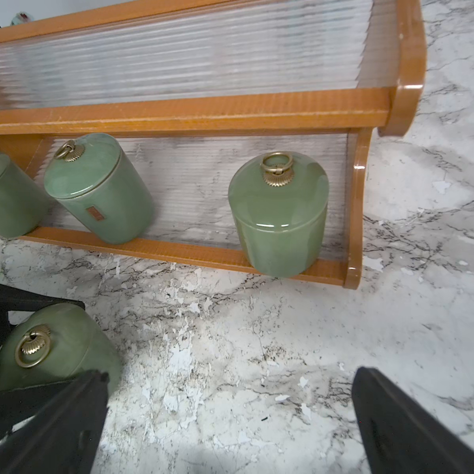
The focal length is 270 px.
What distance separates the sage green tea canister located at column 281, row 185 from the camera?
About 18.9 cm from the camera.
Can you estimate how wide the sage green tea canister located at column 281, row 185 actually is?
About 6.6 cm across.
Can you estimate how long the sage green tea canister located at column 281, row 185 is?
My estimate is 9.8 cm.
